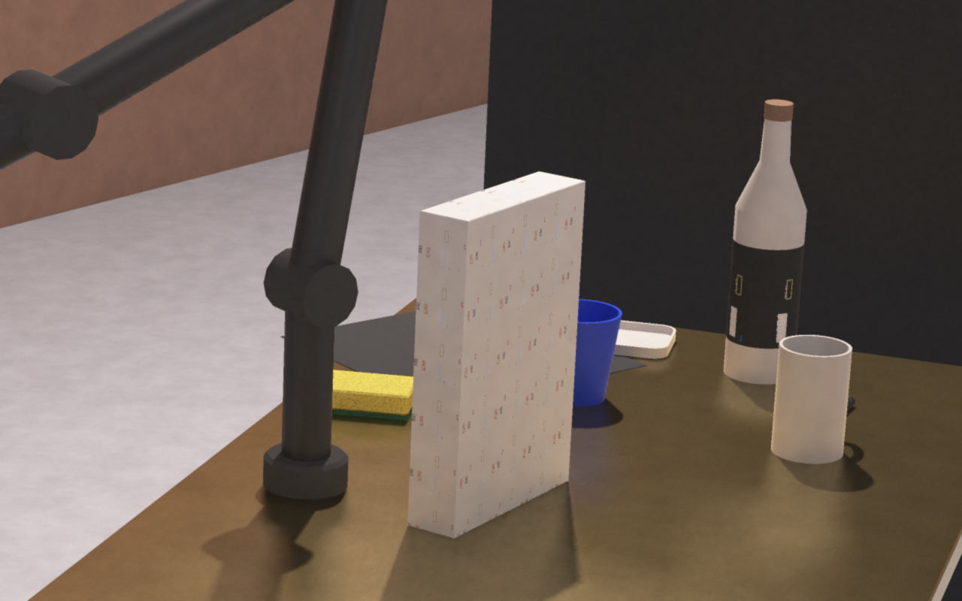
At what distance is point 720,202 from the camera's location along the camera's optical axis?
3.382 meters

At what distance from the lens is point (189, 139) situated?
6.448 metres

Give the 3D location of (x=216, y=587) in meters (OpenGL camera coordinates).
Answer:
(-0.227, -0.246, -2.378)

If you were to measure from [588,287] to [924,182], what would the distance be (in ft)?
1.462

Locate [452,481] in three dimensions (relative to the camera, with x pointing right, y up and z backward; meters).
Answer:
(-0.025, -0.163, -2.495)

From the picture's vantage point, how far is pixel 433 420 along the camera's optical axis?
249.2 cm

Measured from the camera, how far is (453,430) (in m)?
2.482

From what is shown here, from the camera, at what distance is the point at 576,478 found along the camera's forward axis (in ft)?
8.771

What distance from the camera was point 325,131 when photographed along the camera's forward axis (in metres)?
2.513

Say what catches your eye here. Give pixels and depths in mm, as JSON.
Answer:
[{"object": "mug", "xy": [811, 399], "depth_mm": 2725}, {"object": "box", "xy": [494, 351], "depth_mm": 2503}]

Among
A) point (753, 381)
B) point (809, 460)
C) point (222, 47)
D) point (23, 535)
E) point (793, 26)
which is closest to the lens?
point (809, 460)

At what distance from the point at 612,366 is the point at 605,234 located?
453 millimetres

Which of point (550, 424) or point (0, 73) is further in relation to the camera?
point (0, 73)

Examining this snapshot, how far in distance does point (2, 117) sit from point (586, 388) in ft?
2.832

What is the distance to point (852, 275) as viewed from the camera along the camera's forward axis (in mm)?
3354

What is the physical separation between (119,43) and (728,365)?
0.961 metres

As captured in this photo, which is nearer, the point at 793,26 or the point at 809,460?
the point at 809,460

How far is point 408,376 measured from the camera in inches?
116.14
